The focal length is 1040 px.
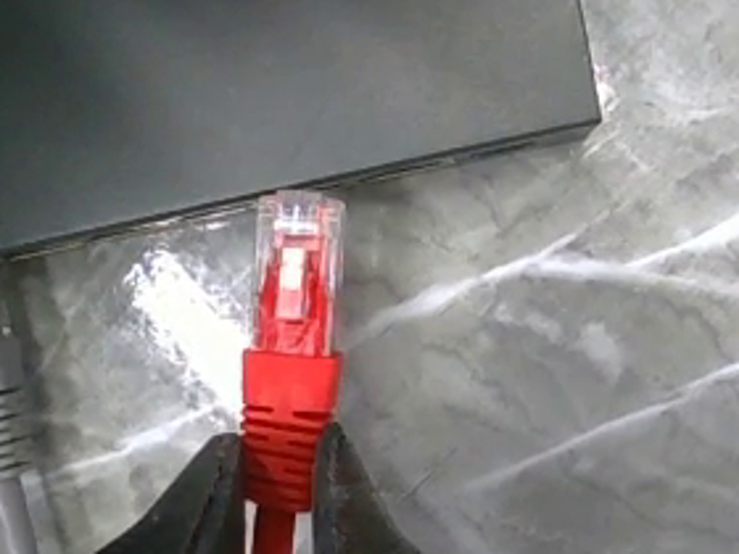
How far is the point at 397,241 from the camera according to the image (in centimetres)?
16.7

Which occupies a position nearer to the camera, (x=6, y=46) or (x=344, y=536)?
(x=344, y=536)

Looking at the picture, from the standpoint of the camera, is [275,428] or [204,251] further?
[204,251]

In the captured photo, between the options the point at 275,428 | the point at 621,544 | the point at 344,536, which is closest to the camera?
the point at 344,536

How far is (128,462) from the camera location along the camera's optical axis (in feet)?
0.571

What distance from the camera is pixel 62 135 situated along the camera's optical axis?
147 mm

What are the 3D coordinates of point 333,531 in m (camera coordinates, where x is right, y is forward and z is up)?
(-0.004, 0.102, -0.025)

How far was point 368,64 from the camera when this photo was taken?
0.463 feet

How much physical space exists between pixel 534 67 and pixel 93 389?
3.55 inches

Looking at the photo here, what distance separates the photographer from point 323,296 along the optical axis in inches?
5.75

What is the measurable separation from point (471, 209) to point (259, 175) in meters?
0.038

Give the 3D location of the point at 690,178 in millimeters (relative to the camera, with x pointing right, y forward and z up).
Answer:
(48, 161, 15)

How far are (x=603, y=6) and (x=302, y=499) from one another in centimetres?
8.7

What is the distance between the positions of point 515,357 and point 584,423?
0.015 meters

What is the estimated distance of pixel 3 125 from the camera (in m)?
0.147

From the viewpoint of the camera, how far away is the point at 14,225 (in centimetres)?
14.8

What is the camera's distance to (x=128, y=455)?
17.4 centimetres

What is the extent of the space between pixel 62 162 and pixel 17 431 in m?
0.047

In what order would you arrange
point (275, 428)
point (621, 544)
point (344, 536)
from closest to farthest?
point (344, 536) → point (275, 428) → point (621, 544)

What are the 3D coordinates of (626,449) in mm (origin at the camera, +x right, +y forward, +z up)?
(40, 164, -27)

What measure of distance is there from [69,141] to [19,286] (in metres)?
0.039

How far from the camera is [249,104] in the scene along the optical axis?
14.3cm

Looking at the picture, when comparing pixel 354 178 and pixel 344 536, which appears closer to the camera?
pixel 344 536
